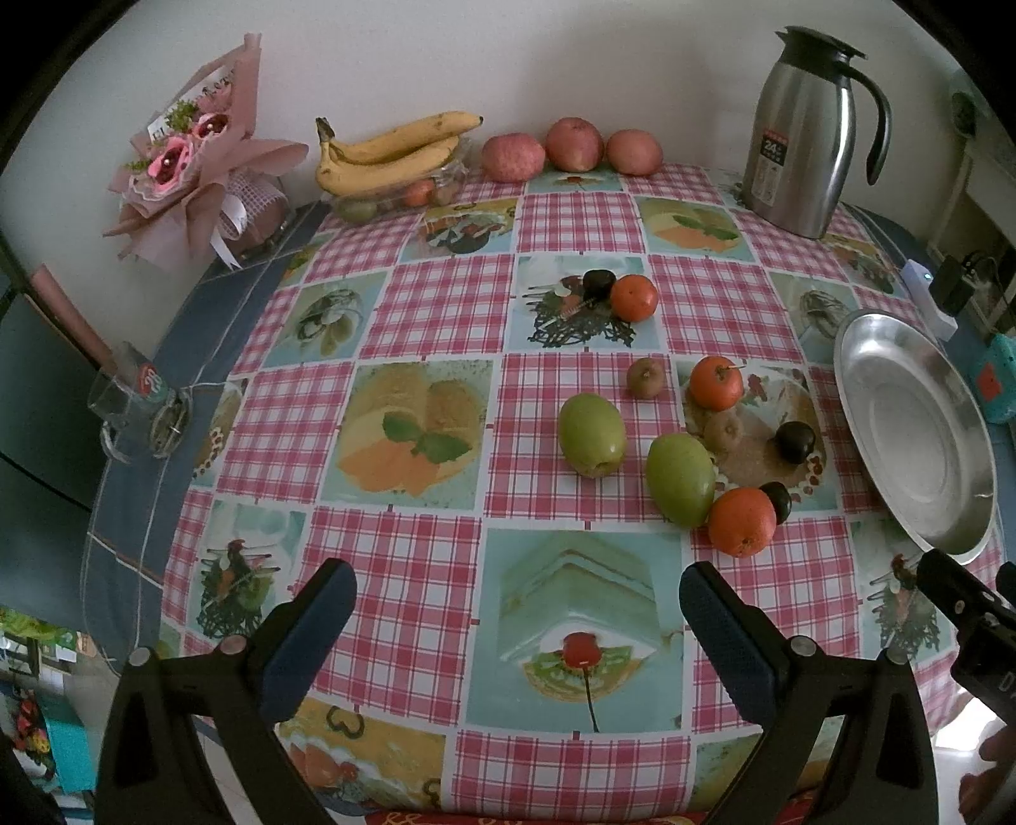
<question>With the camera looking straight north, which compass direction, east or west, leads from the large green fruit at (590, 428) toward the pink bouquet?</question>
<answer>west</answer>
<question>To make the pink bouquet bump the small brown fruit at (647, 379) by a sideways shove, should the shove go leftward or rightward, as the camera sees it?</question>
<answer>rightward</answer>
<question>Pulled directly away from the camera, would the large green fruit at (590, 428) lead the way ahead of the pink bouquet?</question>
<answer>no</answer>
